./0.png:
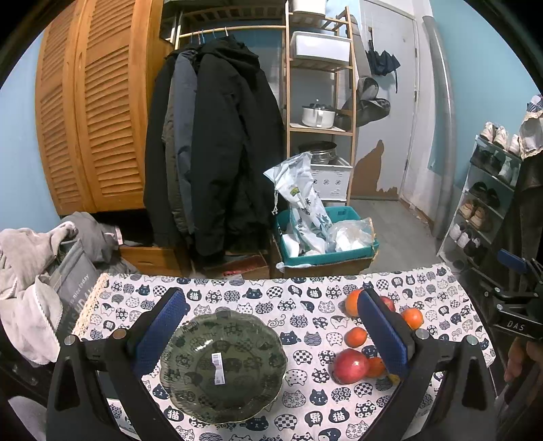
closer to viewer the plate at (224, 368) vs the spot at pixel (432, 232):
The plate at (224, 368).
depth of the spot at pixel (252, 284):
20.2 inches.
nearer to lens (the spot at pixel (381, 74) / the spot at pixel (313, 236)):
The spot at pixel (313, 236).
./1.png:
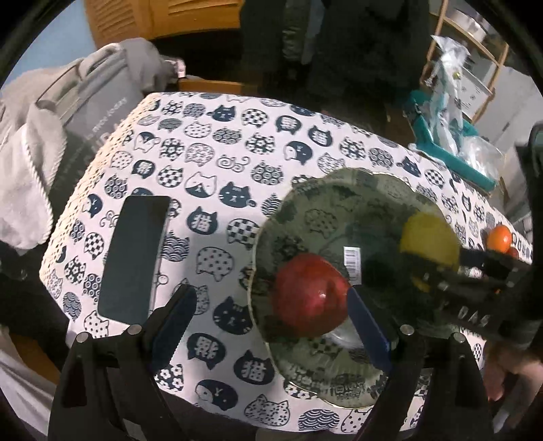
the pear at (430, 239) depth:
5.2 inches.
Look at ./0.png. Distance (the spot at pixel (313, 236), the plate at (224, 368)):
20.4 inches.
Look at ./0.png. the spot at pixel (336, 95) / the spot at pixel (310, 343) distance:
44.0 inches.
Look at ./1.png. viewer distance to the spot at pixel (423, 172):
10.4 inches.
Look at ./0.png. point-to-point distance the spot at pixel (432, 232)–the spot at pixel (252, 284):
63.6 inches.
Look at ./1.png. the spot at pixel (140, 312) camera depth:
6.9 inches.
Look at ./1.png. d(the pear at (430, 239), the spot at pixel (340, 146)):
7.7 inches.
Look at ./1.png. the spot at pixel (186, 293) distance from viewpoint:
3.8 inches.
